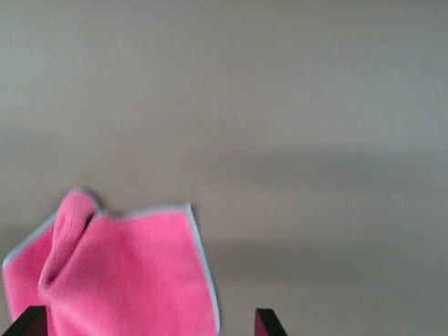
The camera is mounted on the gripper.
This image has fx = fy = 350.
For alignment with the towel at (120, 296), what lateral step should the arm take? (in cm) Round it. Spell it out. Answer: Left: three centimetres.
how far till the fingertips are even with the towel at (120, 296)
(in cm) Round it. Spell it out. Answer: Eleven centimetres.
